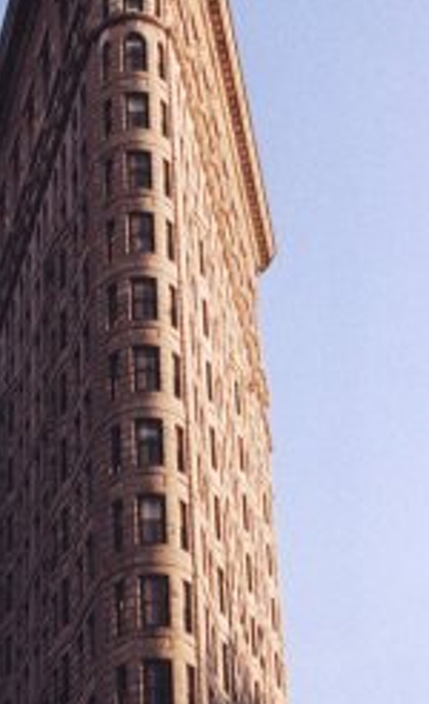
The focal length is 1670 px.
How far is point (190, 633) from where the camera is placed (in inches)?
2874

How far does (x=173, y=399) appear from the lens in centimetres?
7895

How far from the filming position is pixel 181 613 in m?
72.9

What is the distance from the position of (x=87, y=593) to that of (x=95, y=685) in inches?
208

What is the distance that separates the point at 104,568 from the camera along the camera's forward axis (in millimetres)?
74804

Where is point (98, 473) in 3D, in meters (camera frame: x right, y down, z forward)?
(-5.42, 5.72, 78.04)

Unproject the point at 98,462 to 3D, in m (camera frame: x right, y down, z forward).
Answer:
(-5.44, 5.20, 78.36)

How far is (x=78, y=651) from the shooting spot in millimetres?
78950

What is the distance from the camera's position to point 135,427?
254 feet

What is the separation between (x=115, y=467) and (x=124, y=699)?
36.1ft

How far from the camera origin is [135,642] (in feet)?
236

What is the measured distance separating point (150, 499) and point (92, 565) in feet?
14.5

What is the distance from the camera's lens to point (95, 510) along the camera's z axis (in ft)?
254

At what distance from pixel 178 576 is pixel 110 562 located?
3250 mm

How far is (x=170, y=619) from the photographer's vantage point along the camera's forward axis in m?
72.4

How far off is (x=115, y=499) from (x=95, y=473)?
3021mm

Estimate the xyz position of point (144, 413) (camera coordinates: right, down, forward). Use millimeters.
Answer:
(-3263, 2890, 77789)
